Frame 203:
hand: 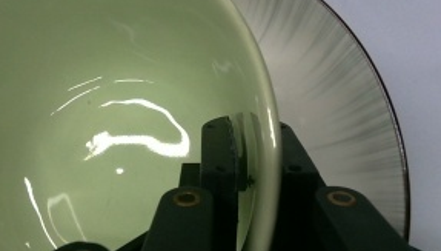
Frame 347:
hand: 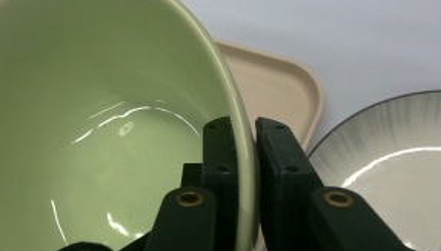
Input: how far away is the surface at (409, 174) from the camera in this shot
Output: 193 millimeters
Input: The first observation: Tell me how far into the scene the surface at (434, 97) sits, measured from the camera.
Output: 122 millimeters
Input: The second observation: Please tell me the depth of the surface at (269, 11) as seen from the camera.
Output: 270 millimeters
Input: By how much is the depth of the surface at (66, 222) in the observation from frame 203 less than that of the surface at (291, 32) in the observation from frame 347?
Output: 139 millimeters
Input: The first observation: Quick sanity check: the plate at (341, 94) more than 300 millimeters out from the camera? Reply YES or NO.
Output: NO
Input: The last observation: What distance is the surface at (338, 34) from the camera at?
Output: 246 millimeters
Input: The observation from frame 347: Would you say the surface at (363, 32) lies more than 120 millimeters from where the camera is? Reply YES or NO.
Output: YES
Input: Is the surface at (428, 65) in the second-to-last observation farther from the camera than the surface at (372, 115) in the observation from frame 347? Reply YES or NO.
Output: NO
